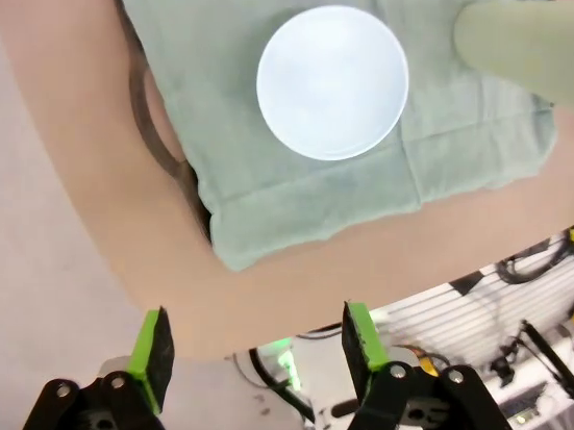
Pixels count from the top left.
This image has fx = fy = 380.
the spot at pixel x=259, y=351 to the spot at pixel x=102, y=402 dist (m) = 0.581
distance the spot at pixel x=518, y=418 to the spot at pixel x=68, y=267 (m) = 1.687
extra camera distance the spot at pixel x=259, y=351 compared to the spot at pixel x=102, y=402 (m) = 0.550
